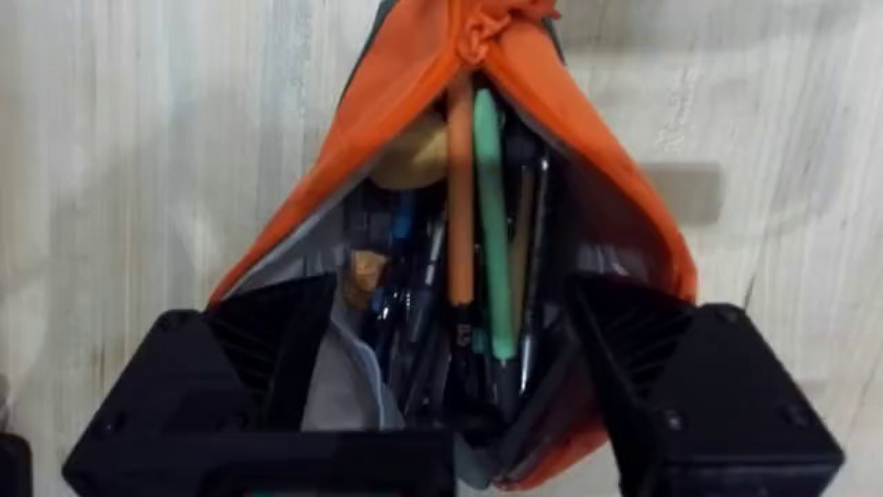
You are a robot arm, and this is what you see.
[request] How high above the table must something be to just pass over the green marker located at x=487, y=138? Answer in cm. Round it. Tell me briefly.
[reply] Its top is 5 cm up.
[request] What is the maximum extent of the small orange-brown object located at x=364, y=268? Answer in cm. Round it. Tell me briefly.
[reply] Around 3 cm, longest side.
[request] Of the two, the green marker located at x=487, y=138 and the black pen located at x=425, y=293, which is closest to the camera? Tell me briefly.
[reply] The green marker, it seems.
